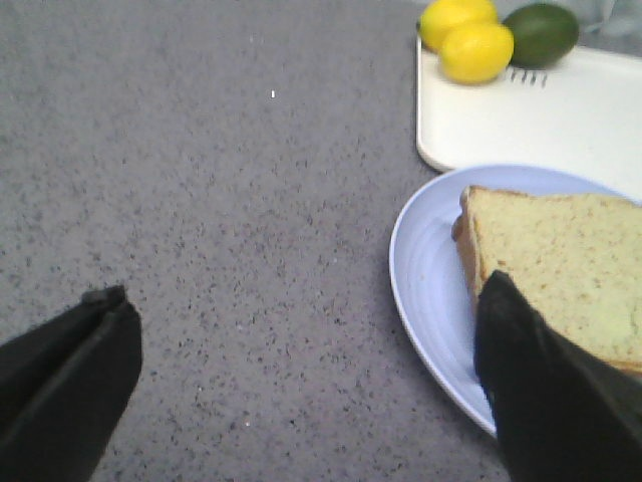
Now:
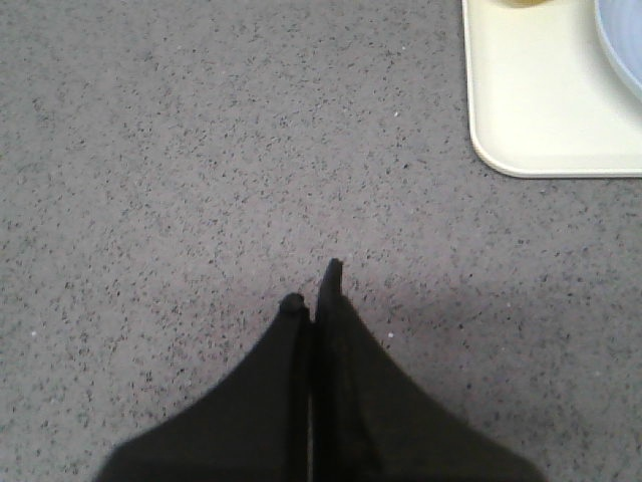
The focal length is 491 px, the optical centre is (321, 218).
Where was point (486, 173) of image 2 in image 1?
[425, 170]
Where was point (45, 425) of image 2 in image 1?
out of view
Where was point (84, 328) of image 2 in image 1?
[45, 210]
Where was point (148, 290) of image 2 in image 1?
[117, 194]
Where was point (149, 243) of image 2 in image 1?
[128, 163]
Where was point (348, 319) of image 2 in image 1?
on the gripper
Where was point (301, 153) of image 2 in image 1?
[278, 132]
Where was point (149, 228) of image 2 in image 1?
[130, 153]
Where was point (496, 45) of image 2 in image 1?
[439, 101]
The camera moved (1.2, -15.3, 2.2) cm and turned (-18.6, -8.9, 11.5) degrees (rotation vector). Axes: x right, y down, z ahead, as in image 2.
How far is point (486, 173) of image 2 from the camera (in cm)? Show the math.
Match in image 1: (425, 170)
Lens distortion: small
Corrected for the turn = (425, 170) rotated by (18.6, 8.9, -11.5) degrees = (492, -41)
Shift in y = -41 - 173 = -214 px
Pixels from centre = -41 - 218 = -259 px
Depth = (focal length * move down - pixels from centre * move ahead) / shift = (491 * (-15.3) - (-259) * 2.2) / (-214) = (-7512.3 - (-569.8)) / (-214) = -6942.5 / (-214) = 32.4 cm
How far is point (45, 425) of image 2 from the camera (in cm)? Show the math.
Match in image 1: out of view, so can't triangulate
Depth: about 29.5 cm
